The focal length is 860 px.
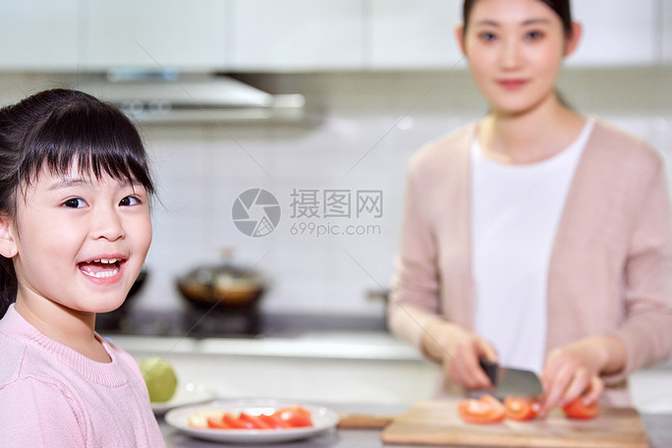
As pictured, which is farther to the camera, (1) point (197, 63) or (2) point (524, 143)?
(1) point (197, 63)

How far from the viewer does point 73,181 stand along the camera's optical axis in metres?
0.68

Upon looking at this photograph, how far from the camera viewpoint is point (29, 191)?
67 centimetres

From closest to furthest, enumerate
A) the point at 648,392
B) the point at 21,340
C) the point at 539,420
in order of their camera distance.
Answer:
the point at 21,340 < the point at 539,420 < the point at 648,392

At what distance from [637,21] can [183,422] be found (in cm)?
167

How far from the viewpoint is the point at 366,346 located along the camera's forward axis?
2170 mm

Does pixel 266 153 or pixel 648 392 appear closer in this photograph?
pixel 648 392

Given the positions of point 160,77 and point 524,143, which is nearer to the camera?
point 524,143

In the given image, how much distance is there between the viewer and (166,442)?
3.42ft

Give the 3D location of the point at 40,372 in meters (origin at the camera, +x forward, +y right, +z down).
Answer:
(0.65, -0.23, 0.11)

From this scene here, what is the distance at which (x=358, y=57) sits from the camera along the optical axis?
229cm

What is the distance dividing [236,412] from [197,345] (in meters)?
0.94

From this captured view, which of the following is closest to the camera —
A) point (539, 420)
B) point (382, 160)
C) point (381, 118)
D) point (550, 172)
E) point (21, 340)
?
point (21, 340)

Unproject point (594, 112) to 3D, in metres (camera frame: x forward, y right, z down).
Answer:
(2.41, 0.72, -0.31)

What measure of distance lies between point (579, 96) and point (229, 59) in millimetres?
970

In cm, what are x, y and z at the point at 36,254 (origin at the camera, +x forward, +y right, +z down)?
(68, -24, 2)

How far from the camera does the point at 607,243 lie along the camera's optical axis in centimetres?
149

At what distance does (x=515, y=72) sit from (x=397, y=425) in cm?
56

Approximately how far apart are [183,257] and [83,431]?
0.93 m

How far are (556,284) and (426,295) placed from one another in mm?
241

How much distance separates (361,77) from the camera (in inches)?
99.5

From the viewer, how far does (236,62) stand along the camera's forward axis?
2.35 meters

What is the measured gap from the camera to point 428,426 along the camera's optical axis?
1.10 m
